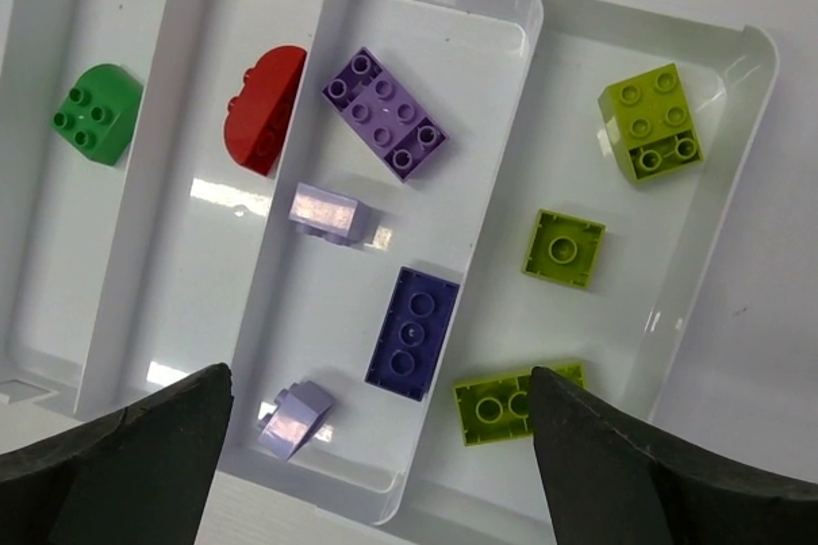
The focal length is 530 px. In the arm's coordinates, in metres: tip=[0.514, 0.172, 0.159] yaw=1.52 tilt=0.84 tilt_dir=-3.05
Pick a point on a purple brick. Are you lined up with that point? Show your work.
Purple brick: pixel (417, 321)
Spot straight below the gripper: (426, 337)
Error right in the image ≈ -0.005 m
Error up in the image ≈ 0.008 m
Image right, in the arm's axes = (cos(yaw), sin(yaw)) = (cos(1.52), sin(1.52)) = (0.051, 0.999)
Image up, in the arm's axes = (-sin(yaw), cos(yaw)) = (-0.999, 0.051)
Move = error right * image right + error up * image up = -0.005 * (0.051, 0.999) + 0.008 * (-0.999, 0.051) = (-0.008, -0.005) m
New position = tip + move = (0.514, 0.172) + (-0.008, -0.005) = (0.506, 0.167) m
Length of the move = sqrt((-0.008)^2 + (-0.005)^2) = 0.009 m
Lined up (within 0.02 m)? 0.009 < 0.02, so yes
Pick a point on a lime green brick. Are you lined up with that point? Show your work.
Lime green brick: pixel (564, 244)
Spot straight below the gripper: (426, 337)
Error right in the image ≈ 0.068 m
Error up in the image ≈ 0.046 m
Image right, in the arm's axes = (cos(yaw), sin(yaw)) = (cos(1.52), sin(1.52)) = (0.051, 0.999)
Image up, in the arm's axes = (-sin(yaw), cos(yaw)) = (-0.999, 0.051)
Move = error right * image right + error up * image up = 0.068 * (0.051, 0.999) + 0.046 * (-0.999, 0.051) = (-0.042, 0.070) m
New position = tip + move = (0.514, 0.172) + (-0.042, 0.070) = (0.472, 0.242) m
Length of the move = sqrt((-0.042)^2 + 0.070^2) = 0.082 m
Lined up (within 0.02 m)? 0.082 >= 0.02, so no
